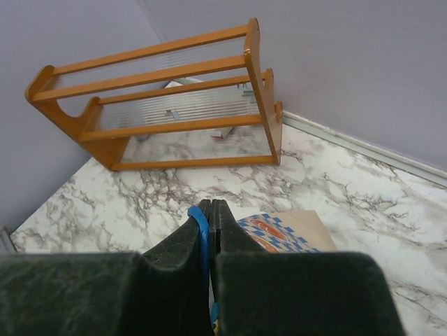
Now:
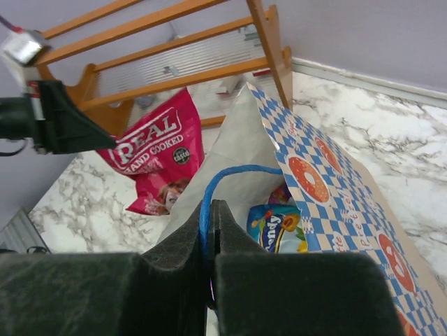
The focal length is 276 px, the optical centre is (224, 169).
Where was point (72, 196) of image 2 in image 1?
[59, 220]
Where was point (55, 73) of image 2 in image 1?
[62, 105]
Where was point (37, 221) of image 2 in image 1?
[19, 243]
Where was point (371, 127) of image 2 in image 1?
[349, 184]
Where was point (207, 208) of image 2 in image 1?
on the gripper
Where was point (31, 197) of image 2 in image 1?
[16, 218]
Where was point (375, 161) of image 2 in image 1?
[351, 216]
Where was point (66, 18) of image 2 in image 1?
[77, 53]
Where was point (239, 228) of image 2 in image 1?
on the gripper
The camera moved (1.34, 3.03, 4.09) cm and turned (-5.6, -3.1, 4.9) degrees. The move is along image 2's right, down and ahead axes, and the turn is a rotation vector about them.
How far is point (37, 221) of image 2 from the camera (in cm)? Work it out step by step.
Match in image 1: (19, 243)
Lens distortion: small
Without the rotation = (19, 243) rotated by (5.6, 3.1, -4.9) degrees = (51, 228)
Shift in x = 51 - 37 = 14 px
Pixels from centre = 51 - 224 = -173 px
Depth = (focal length × move right - pixels from centre × move ahead) / shift = (276 × 1.34 - (-173) × 4.09) / 14 = (369.84 - (-707.57)) / 14 = 1077.41 / 14 = 77.0 cm
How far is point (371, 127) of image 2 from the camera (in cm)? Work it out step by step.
Match in image 1: (349, 184)
Lens distortion: small
Without the rotation = (349, 184) rotated by (5.6, 3.1, -4.9) degrees = (367, 145)
Shift in y = 145 - 127 = 18 px
Pixels from centre = 145 - 169 = -24 px
Depth = (focal length × move down - pixels from centre × move ahead) / shift = (276 × 3.03 - (-24) × 4.09) / 18 = (836.28 - (-98.16)) / 18 = 934.44 / 18 = 51.9 cm
